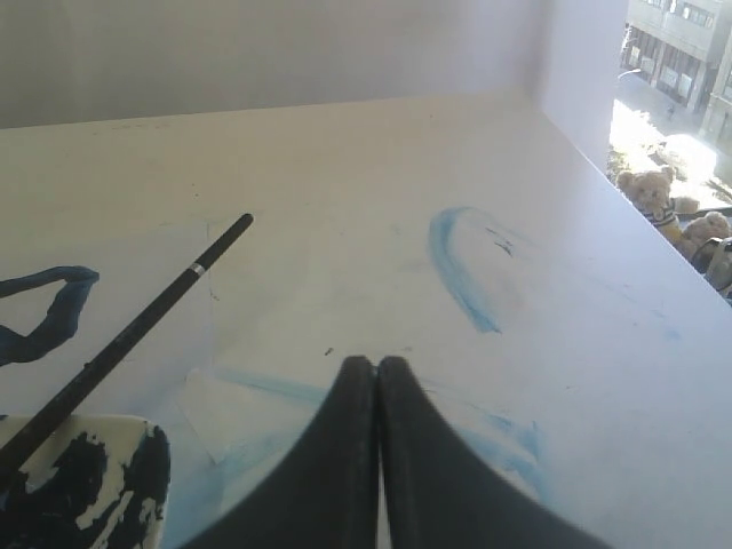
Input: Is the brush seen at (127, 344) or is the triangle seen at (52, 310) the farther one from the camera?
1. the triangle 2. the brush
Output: 1
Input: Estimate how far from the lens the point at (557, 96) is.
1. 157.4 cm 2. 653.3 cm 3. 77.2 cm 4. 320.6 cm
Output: 3
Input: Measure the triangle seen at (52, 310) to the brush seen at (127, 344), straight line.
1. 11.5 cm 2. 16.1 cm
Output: 1
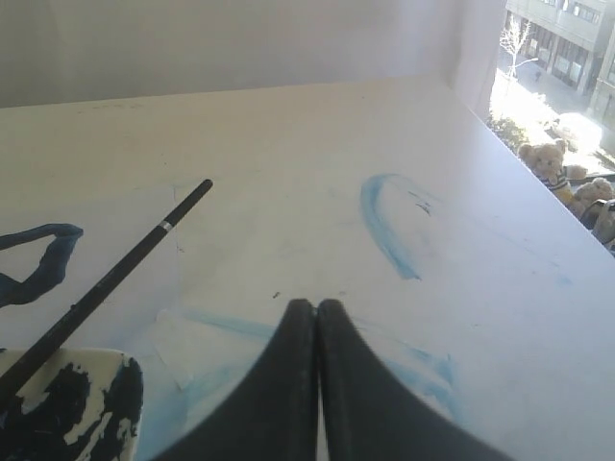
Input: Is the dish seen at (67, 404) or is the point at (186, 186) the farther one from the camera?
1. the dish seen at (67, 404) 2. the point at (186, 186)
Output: 2
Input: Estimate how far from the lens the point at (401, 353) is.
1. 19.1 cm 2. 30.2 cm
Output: 2
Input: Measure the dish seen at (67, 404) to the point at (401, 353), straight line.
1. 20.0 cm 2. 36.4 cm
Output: 1
